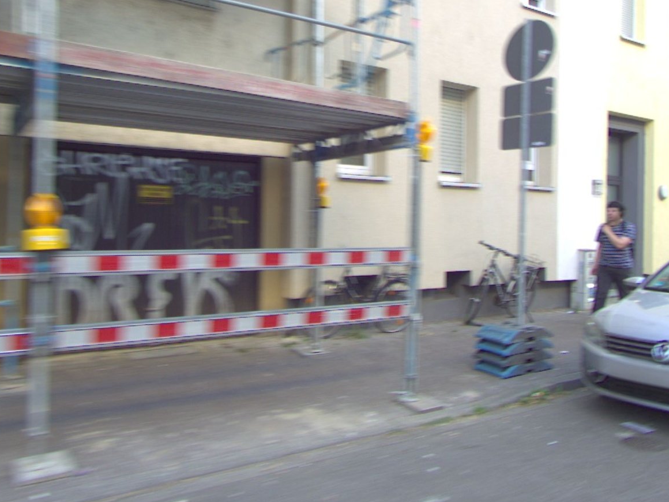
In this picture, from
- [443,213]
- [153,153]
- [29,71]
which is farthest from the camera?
[443,213]

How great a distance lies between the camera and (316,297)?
6.47 m

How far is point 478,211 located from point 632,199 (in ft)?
15.3

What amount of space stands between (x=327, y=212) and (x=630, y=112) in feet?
24.0

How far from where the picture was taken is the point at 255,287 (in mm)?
6830

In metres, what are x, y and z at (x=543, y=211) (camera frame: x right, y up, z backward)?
(3.39, 0.64, -9.84)

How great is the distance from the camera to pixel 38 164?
5270 mm

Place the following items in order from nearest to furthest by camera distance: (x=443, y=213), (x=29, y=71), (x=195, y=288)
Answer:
1. (x=29, y=71)
2. (x=195, y=288)
3. (x=443, y=213)

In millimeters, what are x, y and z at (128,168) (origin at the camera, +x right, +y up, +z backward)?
(-2203, 840, -5836)

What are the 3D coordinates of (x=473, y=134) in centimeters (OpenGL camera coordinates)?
(205, 169, -879)

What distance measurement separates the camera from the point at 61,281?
5447 millimetres

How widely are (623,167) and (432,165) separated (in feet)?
18.5

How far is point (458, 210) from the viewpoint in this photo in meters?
8.62

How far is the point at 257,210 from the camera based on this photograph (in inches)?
265

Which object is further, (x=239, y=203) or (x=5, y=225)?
(x=239, y=203)

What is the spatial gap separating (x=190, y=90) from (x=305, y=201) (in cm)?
309

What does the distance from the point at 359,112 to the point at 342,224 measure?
8.14ft

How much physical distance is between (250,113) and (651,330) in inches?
143

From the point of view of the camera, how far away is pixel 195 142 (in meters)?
6.16

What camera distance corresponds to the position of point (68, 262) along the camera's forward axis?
3.30 meters

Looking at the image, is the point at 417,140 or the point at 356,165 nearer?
the point at 417,140

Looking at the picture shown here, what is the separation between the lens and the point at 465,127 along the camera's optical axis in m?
8.84

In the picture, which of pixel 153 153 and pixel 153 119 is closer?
pixel 153 119
